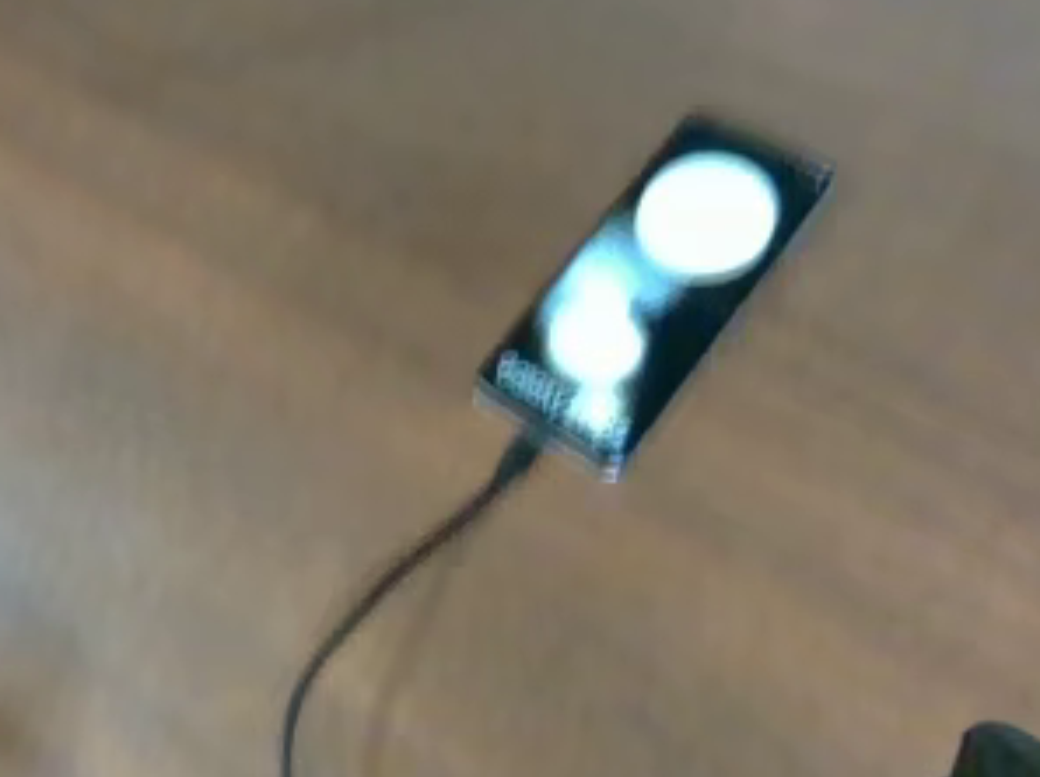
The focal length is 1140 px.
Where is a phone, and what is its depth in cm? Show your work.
Position in the image: (593, 362)
Opposite edges: (593, 234), (722, 331)
Span in the image = √((722 − 593)² + (331 − 234)²) = 161 px
Actual span ≈ 6.7 cm
Depth = focal length × actual span ÷ span in the image = 1140 × 6.7 ÷ 161 = 47.4 cm
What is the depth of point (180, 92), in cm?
57.3
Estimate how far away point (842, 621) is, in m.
0.389
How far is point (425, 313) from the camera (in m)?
0.481
